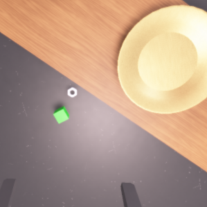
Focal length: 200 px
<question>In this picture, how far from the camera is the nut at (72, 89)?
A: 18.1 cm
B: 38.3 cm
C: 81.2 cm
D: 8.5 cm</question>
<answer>B: 38.3 cm</answer>
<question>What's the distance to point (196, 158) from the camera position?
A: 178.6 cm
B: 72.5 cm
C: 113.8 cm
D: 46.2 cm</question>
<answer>D: 46.2 cm</answer>
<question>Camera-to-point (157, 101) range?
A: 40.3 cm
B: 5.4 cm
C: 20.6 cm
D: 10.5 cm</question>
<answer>A: 40.3 cm</answer>
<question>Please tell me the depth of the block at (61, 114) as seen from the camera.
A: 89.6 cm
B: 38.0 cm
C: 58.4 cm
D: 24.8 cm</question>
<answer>B: 38.0 cm</answer>
